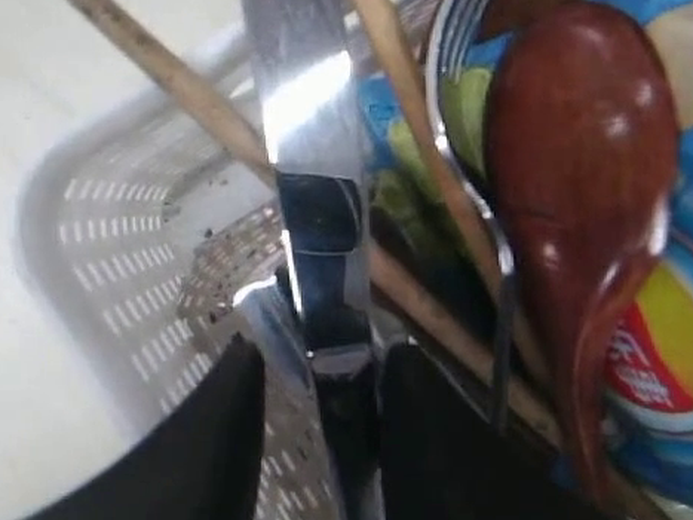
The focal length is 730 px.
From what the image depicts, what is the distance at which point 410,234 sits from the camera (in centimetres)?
16.6

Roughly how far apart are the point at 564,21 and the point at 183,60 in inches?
2.55

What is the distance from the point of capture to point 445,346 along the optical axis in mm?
153

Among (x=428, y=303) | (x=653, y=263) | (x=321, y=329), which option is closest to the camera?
(x=321, y=329)

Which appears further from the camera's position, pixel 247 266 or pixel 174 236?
pixel 174 236

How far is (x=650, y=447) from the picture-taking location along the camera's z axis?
0.527ft

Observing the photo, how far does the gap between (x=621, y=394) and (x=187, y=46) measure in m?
0.14

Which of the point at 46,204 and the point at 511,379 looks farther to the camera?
the point at 511,379

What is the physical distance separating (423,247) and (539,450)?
52 millimetres

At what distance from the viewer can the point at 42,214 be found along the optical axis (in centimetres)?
12.5

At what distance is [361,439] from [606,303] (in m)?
0.05

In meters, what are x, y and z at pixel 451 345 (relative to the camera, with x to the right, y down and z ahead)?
(0.021, 0.017, 0.152)

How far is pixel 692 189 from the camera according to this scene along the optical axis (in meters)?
0.12

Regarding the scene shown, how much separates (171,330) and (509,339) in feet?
0.24

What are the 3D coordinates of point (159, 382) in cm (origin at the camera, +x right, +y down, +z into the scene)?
(-3.6, 2.4, 14.2)

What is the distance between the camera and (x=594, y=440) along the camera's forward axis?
0.15 meters

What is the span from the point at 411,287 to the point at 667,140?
54 mm

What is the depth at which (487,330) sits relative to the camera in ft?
0.53

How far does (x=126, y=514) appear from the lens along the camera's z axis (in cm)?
6.8

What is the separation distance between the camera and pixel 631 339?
143 millimetres

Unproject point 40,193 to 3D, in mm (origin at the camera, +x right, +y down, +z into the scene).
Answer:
(-53, -11, 124)

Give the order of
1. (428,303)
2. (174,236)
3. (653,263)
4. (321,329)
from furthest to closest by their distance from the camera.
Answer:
(174,236)
(428,303)
(653,263)
(321,329)

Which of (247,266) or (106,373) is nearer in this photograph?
(106,373)
